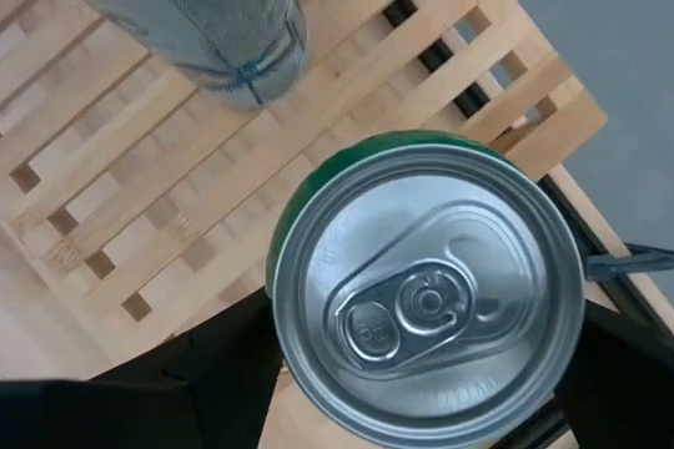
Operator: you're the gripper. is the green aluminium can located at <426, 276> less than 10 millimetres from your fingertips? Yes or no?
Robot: No.
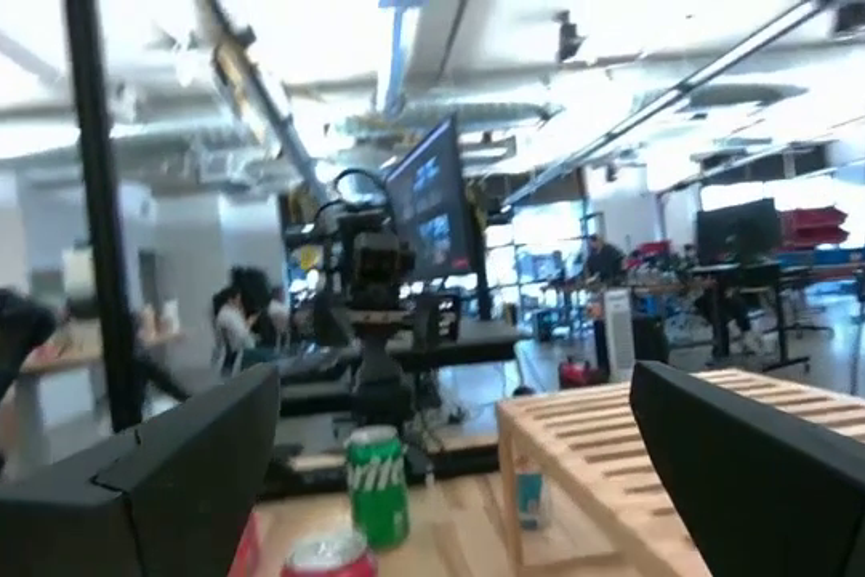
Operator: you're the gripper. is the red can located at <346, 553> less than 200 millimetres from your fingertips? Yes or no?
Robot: No.
